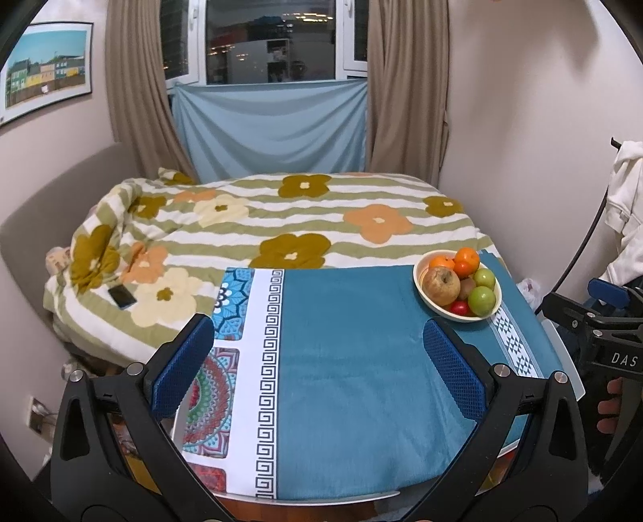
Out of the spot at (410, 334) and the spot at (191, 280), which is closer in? the spot at (410, 334)
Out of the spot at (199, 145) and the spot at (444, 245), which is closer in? the spot at (444, 245)
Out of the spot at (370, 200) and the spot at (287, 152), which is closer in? the spot at (370, 200)
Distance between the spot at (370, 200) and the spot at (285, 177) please 50.0 centimetres
